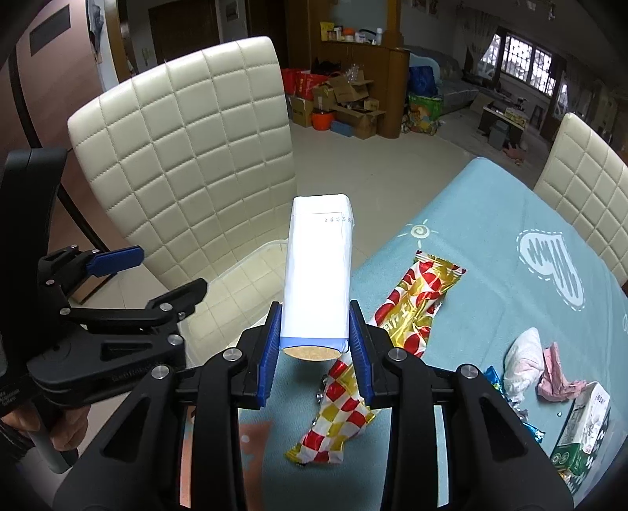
Given pixel (243, 438) and pixel (322, 167), return the one closer to the camera. Reply in plain English.
It looks like pixel (243, 438) is nearer.
Straight-line distance, pixel (314, 90) to pixel (312, 340) in millimetres? Reply in plain English.
About 2285mm.
Which sits further from the lens, pixel (312, 340) or pixel (314, 90)? Reply in plain English.
I'd go with pixel (314, 90).
Looking at this photo, what's the depth of pixel (138, 282) in millimetres? Reply in plain English.
I'd estimate 1118mm.
Find how much deeper pixel (444, 96) is than pixel (321, 287) in this image. In millimetres, please. Reply in plain English.
Pixel (444, 96) sits 2041mm further back.
Tell me the distance between pixel (321, 287) and pixel (322, 167). In millimetres, please. Reply in plain English.
1678mm or so.
